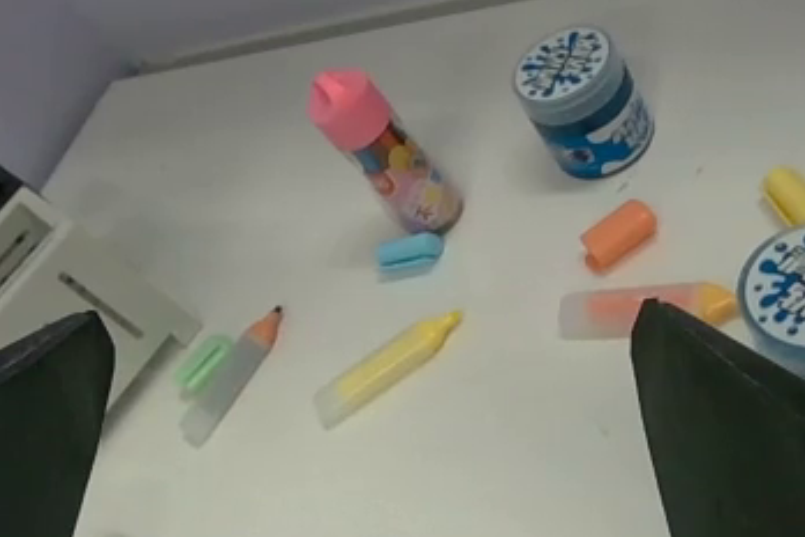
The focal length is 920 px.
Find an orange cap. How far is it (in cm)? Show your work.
Pixel: (625, 225)
Edges: (586, 258), (649, 211)
Size in the image = sqrt((649 - 586)^2 + (258 - 211)^2) = 79 px
Physical size ≈ 4.3 cm
Distance from the camera = focal length * physical size / size in the image = 920 * 4.3 / 79 = 50.1 cm
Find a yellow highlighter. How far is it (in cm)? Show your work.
Pixel: (410, 350)
Edges: (318, 413), (461, 314)
Size in the image = sqrt((461 - 318)^2 + (413 - 314)^2) = 174 px
Physical size ≈ 10.4 cm
Distance from the camera = focal length * physical size / size in the image = 920 * 10.4 / 174 = 55.0 cm
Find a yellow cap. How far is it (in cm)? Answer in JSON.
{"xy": [792, 195], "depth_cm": 45.3}
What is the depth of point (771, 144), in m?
0.502
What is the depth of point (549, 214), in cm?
55.7
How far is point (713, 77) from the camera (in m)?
0.555
